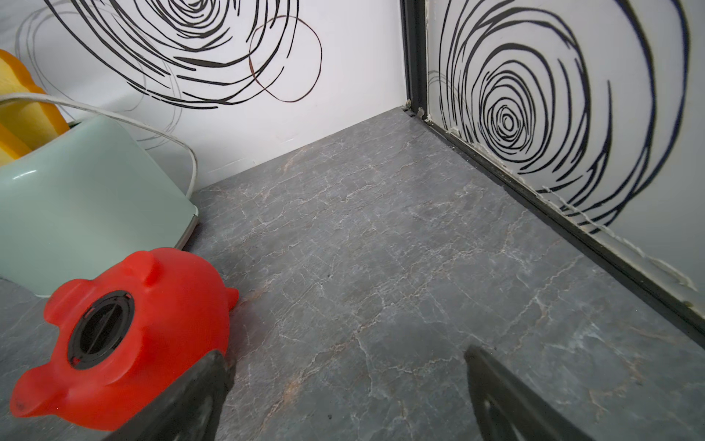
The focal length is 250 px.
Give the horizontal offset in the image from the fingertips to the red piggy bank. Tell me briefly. 12.7 cm left, approximately.
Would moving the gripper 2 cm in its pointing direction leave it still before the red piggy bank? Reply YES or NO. YES.
